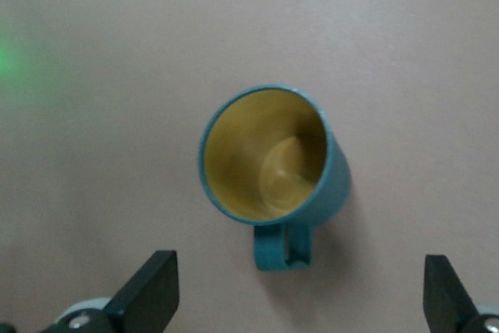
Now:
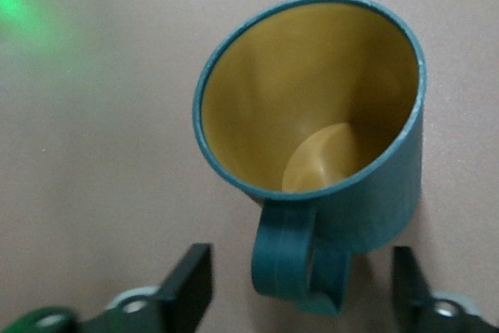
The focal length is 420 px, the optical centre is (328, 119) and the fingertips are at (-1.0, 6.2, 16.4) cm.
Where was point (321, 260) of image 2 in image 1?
[292, 235]
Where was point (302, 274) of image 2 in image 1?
[284, 258]
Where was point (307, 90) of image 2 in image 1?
[262, 128]
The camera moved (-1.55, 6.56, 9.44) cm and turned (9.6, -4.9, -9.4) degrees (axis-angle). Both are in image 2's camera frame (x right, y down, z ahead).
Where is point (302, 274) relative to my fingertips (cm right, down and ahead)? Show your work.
Match in image 1: (284, 258)
Lens distortion: small
Without the rotation = (284, 258) rotated by (-9.6, 4.9, 9.4) degrees = (289, 333)
Shift in y = 333 − 274 = 59 px
Pixels from centre = 333 − 119 = 214 px
Depth = (focal length × move down − pixels from centre × move ahead) ÷ shift = (420 × 6.56 − 214 × 9.44) ÷ 59 = (2755.2 − 2020.16) ÷ 59 = 735.04 ÷ 59 = 12.5 cm
Right of the camera = (x − centre x) × depth ÷ focal length = (302 − 328) × 12.5 ÷ 420 = -0.8 cm
Down from the camera = (y − centre y) × depth ÷ focal length = (274 − 119) × 12.5 ÷ 420 = 4.6 cm
From the fingertips = (right, down, depth) − fingertips = (-0.8, 4.6, 12.5) − (-1.0, 6.2, 16.4) = (0.2, -1.6, -3.9) cm
Between the fingers? no
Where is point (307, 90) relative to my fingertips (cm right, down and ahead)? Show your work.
Match in image 1: (262, 128)
Lens distortion: small
Without the rotation = (262, 128) rotated by (-9.6, 4.9, 9.4) degrees = (291, 190)
Shift in y = 190 − 90 = 100 px
Pixels from centre = 190 − 119 = 71 px
Depth = (focal length × move down − pixels from centre × move ahead) ÷ shift = (420 × 6.56 − 71 × 9.44) ÷ 100 = (2755.2 − 670.24) ÷ 100 = 2084.96 ÷ 100 = 20.8 cm
Right of the camera = (x − centre x) × depth ÷ focal length = (307 − 328) × 20.8 ÷ 420 = -1.0 cm
Down from the camera = (y − centre y) × depth ÷ focal length = (90 − 119) × 20.8 ÷ 420 = -1.4 cm
From the fingertips = (right, down, depth) − fingertips = (-1.0, -1.4, 20.8) − (-1.0, 6.2, 16.4) = (0.0, -7.6, 4.4) cm
Between the fingers? no
